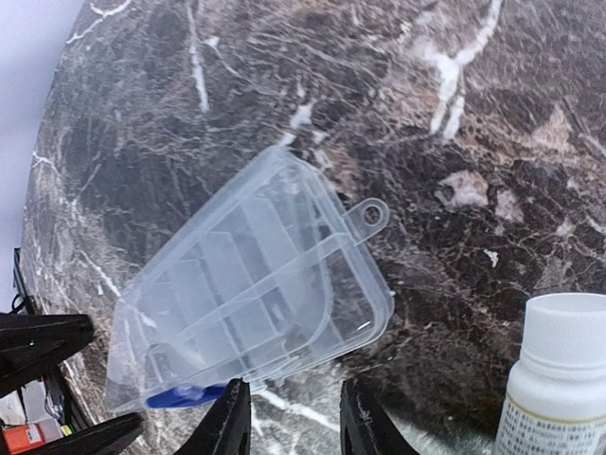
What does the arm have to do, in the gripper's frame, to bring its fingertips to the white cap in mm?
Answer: 60 millimeters to the right, 45 millimeters up and 24 millimeters back
